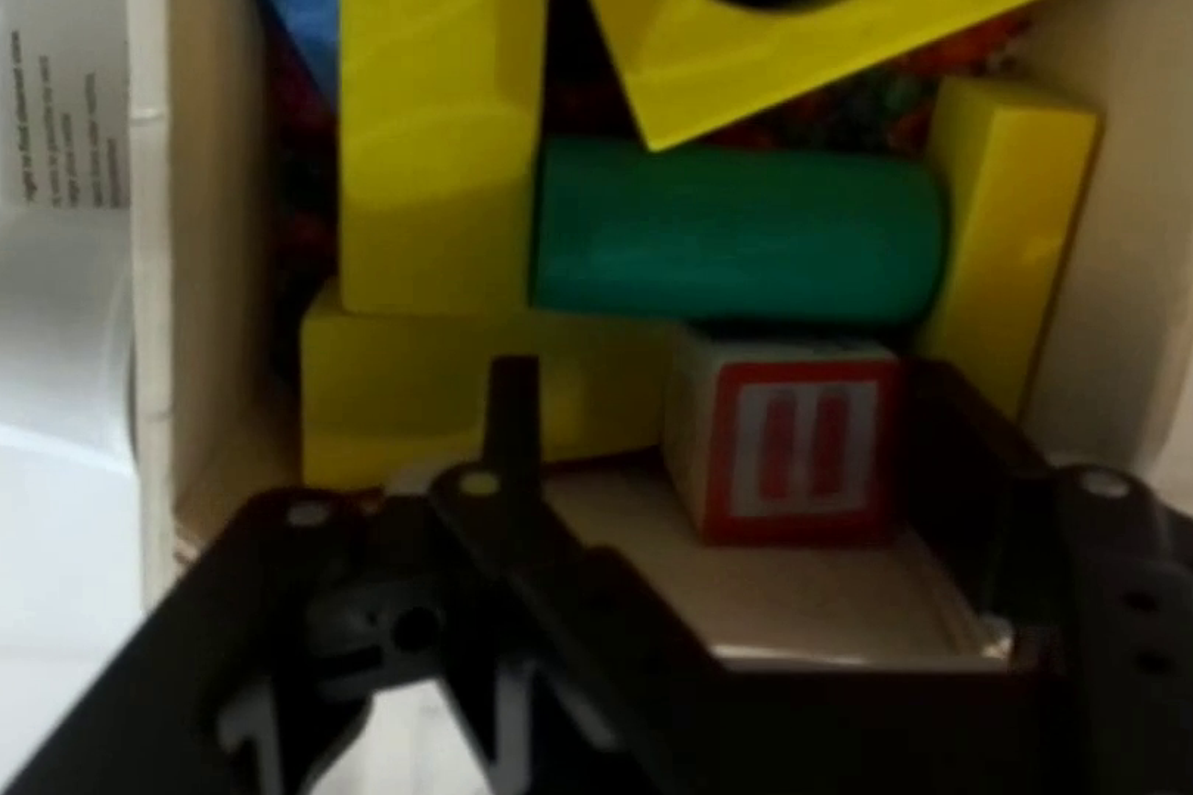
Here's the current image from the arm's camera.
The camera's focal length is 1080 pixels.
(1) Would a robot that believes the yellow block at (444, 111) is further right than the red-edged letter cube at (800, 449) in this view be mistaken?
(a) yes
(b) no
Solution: a
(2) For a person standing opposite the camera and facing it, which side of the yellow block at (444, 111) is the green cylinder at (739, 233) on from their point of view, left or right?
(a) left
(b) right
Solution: a
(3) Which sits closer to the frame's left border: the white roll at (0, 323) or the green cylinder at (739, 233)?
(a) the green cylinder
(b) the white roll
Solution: b
